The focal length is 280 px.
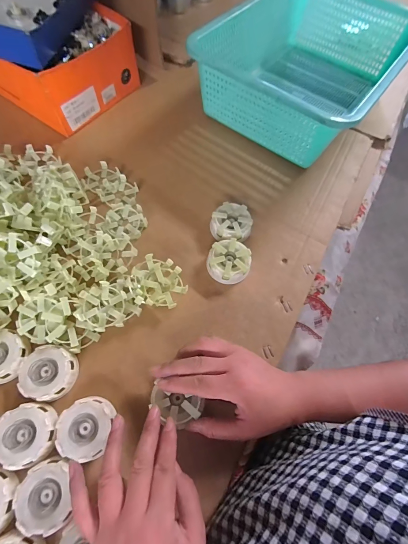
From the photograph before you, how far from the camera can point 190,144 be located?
1.623 ft

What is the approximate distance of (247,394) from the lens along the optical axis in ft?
0.898

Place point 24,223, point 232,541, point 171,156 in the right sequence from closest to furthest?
point 232,541, point 24,223, point 171,156

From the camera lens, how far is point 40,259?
0.371 meters

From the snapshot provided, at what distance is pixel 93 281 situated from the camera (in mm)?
372

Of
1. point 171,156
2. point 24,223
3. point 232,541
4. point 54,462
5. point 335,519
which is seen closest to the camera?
point 335,519

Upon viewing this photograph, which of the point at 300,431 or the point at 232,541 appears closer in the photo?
the point at 232,541

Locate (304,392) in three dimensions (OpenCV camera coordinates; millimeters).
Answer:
(108, 129, 297)

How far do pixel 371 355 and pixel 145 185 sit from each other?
97.6 cm

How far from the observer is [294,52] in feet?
2.015

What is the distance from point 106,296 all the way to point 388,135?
1.823 feet

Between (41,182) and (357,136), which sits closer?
(41,182)

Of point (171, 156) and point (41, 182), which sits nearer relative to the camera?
point (41, 182)

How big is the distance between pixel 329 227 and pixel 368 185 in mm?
124

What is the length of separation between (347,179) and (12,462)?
59.7cm

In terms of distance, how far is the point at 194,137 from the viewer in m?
0.502

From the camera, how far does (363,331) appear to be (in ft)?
3.333

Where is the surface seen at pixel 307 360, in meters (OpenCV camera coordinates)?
(0.139, 0.118, 0.371)

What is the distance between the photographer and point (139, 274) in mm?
360

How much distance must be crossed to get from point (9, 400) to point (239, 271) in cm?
32.0

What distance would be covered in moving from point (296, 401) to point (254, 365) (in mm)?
55

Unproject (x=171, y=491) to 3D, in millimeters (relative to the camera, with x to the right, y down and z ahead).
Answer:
(-29, 191, 241)

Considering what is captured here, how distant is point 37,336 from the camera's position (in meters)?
0.333
